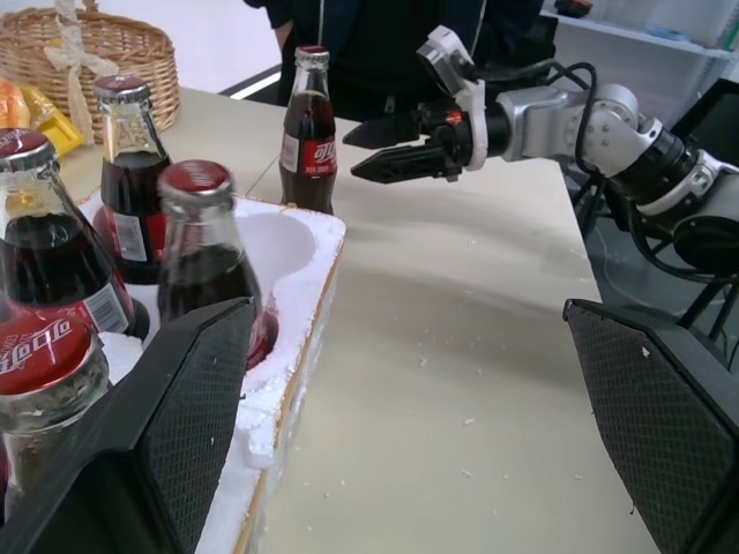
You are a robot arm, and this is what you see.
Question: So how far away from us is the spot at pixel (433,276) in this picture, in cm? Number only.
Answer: 43.9

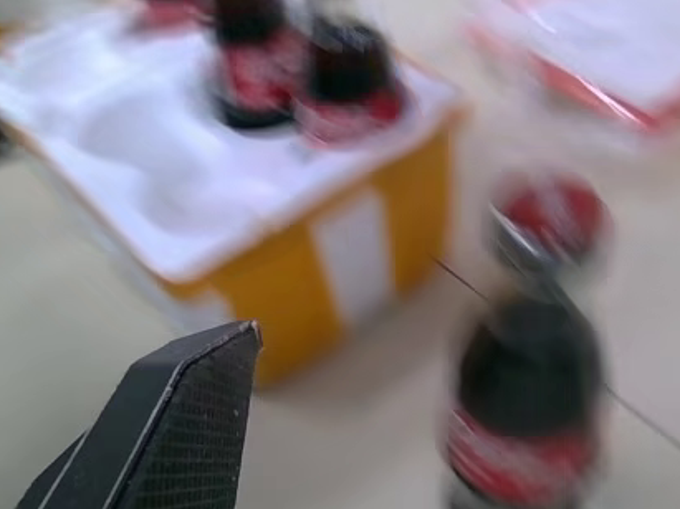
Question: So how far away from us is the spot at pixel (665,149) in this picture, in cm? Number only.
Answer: 42.6

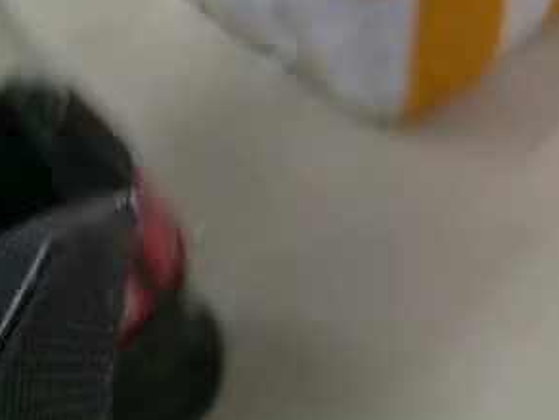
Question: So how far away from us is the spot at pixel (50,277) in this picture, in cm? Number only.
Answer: 7.3

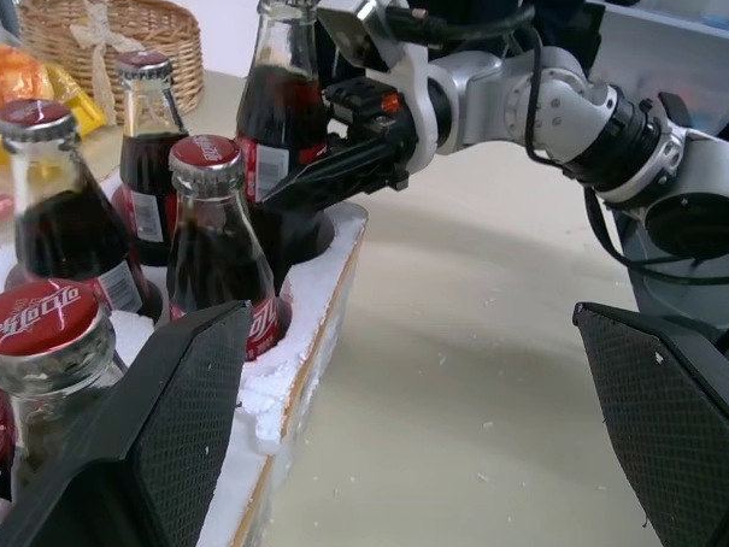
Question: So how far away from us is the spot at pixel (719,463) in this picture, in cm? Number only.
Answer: 6.0

